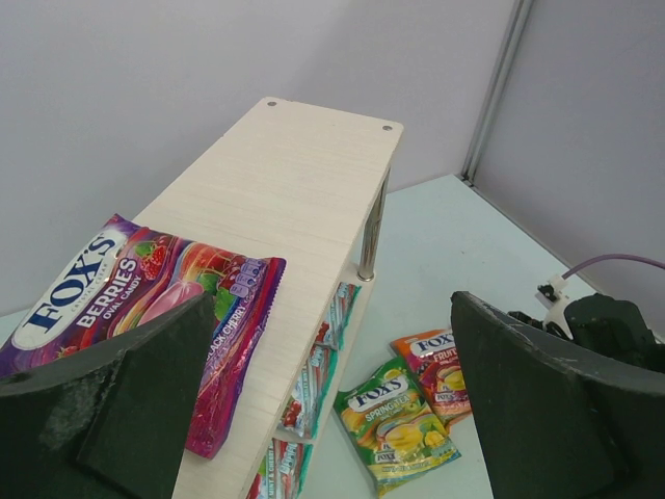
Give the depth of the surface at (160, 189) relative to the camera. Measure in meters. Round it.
0.69 m
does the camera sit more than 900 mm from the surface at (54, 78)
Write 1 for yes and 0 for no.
0
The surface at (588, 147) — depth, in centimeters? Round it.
79 cm
